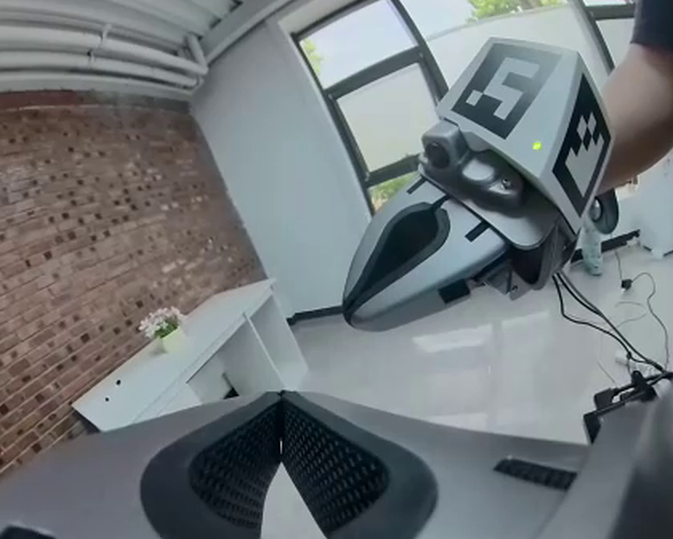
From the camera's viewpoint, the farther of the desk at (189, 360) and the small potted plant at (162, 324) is the small potted plant.
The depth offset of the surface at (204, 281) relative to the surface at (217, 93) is -0.30 metres.
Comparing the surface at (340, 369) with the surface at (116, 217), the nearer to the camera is the surface at (116, 217).
